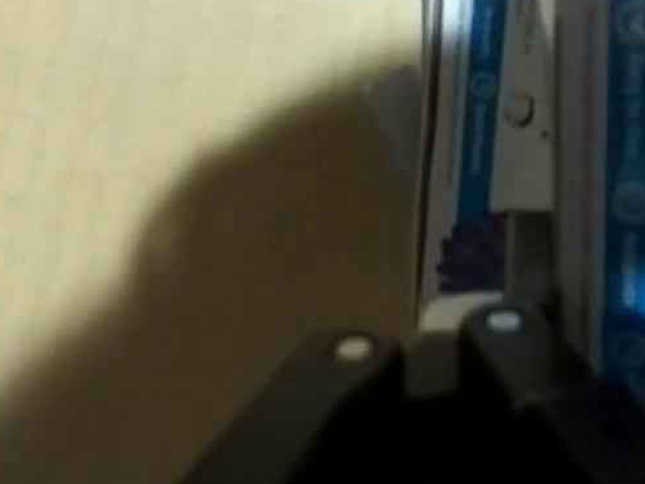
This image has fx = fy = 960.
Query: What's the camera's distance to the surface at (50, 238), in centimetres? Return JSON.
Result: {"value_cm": 31}
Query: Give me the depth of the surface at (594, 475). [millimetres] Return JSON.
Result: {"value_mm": 87}
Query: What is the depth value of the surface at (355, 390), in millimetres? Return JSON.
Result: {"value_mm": 112}
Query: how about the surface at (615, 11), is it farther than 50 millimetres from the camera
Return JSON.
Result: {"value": true}
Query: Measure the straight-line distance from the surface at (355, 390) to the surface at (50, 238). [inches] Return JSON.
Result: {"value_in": 8}
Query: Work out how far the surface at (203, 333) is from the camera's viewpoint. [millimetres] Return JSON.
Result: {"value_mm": 310}
